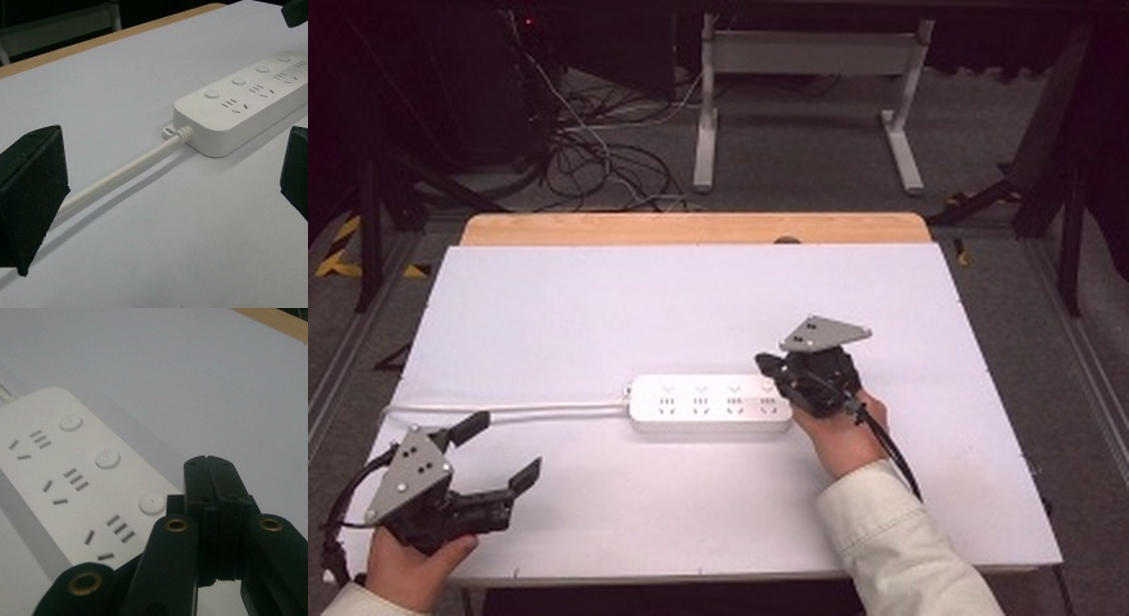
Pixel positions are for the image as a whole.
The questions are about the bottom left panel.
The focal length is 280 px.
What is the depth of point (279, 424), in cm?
24.7
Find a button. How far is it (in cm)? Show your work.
Pixel: (152, 503)
Edges: (152, 491), (152, 515)
Size in the image = 515 - 491 = 24 px
Real size ≈ 1.4 cm
Distance = focal length * real size / size in the image = 280 * 1.4 / 24 = 16.3 cm
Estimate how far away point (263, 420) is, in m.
0.25
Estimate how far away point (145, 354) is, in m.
0.30
